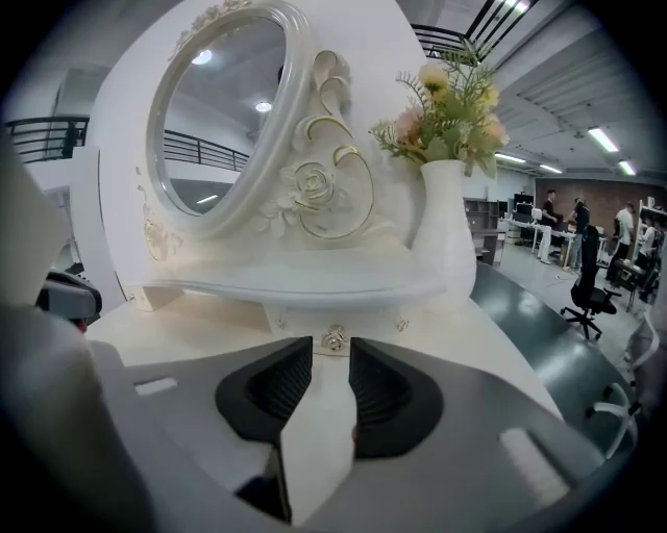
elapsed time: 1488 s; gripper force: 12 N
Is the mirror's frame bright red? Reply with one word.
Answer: No
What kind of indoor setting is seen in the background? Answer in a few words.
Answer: An open office or workshop
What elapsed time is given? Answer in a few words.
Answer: 1488 s
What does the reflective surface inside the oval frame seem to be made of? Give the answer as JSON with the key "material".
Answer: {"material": "glass"}
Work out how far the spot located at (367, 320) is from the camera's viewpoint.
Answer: The estimated depth of the spot located at (367, 320) from the camera is 168 millimetres.
